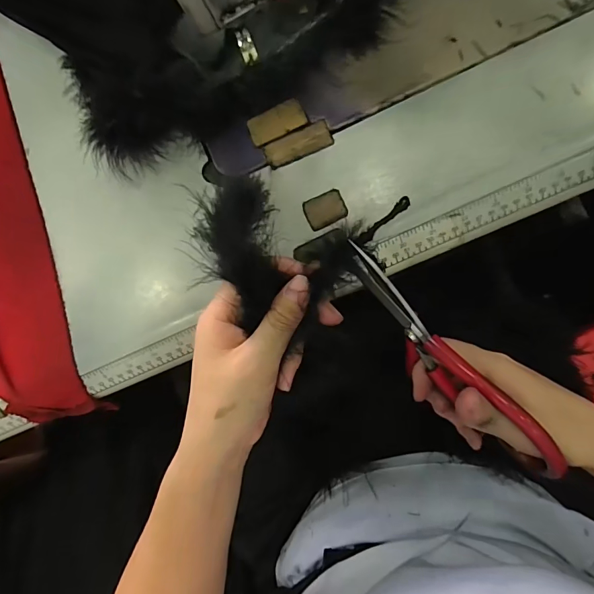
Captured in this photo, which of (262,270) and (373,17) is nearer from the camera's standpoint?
(262,270)

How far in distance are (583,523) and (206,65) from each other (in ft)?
1.639

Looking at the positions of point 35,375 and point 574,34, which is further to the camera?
point 35,375

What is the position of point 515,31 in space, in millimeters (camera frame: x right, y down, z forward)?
(164, -199, 303)

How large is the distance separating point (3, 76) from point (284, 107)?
10.49 inches

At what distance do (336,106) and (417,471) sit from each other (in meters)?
0.332

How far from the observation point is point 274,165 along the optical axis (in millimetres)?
328

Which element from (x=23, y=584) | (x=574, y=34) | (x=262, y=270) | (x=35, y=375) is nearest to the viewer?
(x=262, y=270)

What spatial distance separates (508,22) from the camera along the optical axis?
1.001 ft

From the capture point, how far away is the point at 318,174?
1.059 feet

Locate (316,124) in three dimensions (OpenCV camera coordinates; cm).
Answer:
(1.6, -14.0, 32.8)

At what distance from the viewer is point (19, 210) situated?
14.15 inches

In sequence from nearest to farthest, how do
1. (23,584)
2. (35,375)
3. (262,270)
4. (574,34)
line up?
(262,270), (574,34), (35,375), (23,584)

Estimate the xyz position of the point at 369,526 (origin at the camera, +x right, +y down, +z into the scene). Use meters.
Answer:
(0.064, 0.202, 0.357)

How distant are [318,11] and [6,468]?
40.52 inches

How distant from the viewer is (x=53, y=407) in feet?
1.193

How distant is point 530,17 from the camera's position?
302mm

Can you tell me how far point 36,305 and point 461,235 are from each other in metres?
0.367

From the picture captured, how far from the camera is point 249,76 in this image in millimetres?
304

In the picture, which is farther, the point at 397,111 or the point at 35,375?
the point at 35,375

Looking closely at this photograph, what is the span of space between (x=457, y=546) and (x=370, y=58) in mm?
374

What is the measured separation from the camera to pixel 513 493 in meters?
0.365

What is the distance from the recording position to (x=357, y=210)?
0.318 m
